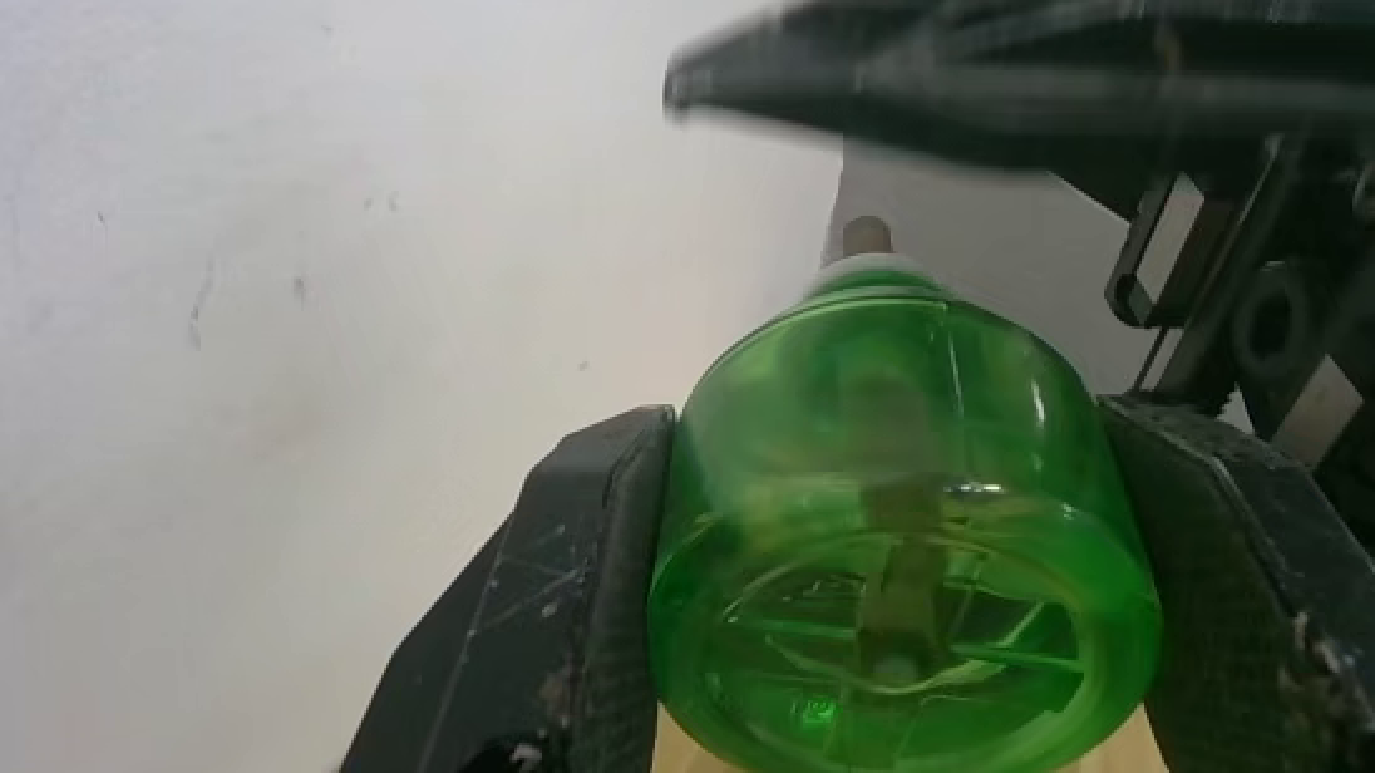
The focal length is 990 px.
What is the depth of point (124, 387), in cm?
20.8
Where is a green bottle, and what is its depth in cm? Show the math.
Pixel: (907, 608)
Edge pixels: (669, 493), (1147, 573)
Span in the image = sqrt((1147 - 669)^2 + (573 - 493)^2) = 485 px
Actual span: about 3.9 cm
Distance = focal length * actual span / span in the image = 990 * 3.9 / 485 = 8.0 cm
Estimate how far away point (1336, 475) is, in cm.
10.9
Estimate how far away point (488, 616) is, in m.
0.067
